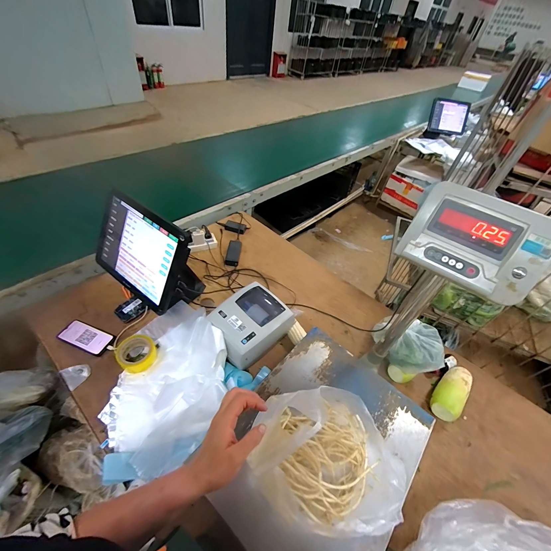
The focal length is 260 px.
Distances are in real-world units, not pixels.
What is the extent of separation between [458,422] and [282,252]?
2.838ft

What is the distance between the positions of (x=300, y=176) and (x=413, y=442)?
1.517 meters

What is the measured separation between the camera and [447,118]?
2.238 m

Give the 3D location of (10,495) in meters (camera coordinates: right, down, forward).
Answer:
(-0.837, 0.695, 0.832)

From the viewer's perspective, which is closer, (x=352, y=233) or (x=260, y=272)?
(x=260, y=272)

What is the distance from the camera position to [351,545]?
49.6cm

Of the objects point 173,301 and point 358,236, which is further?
point 358,236

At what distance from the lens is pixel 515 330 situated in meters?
1.137

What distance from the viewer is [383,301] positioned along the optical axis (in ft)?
5.578

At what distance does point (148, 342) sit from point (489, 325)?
1377 millimetres

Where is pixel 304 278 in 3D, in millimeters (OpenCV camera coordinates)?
(123, 15, 1125)

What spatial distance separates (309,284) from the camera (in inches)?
43.46

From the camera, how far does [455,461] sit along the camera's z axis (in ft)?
2.396

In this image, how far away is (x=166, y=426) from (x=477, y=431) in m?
0.880

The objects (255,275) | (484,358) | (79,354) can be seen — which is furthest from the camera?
(484,358)

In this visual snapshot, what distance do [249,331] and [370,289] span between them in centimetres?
159.3

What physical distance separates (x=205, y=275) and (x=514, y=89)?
1.509m

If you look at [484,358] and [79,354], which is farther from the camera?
[484,358]

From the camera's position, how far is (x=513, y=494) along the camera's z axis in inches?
26.62

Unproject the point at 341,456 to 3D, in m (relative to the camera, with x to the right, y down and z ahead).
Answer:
(0.147, 0.401, 0.585)

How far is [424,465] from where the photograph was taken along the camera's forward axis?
718 millimetres

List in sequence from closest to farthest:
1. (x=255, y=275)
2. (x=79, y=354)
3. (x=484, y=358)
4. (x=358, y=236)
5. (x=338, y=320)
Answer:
(x=79, y=354)
(x=338, y=320)
(x=255, y=275)
(x=484, y=358)
(x=358, y=236)

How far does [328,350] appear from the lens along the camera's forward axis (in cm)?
77.4
